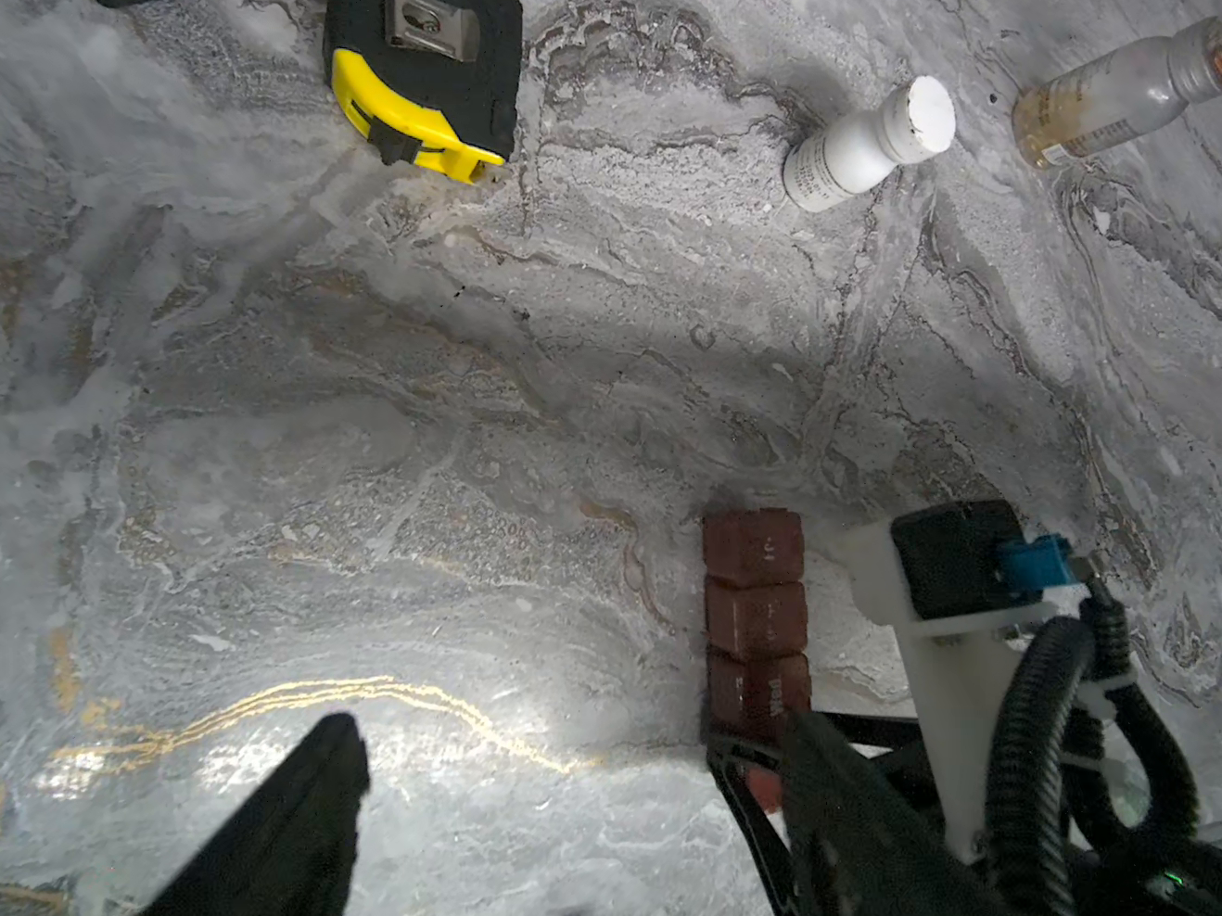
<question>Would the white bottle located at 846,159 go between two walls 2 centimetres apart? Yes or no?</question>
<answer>no</answer>
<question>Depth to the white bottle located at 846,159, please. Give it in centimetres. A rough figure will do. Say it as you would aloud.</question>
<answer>twenty-nine centimetres</answer>
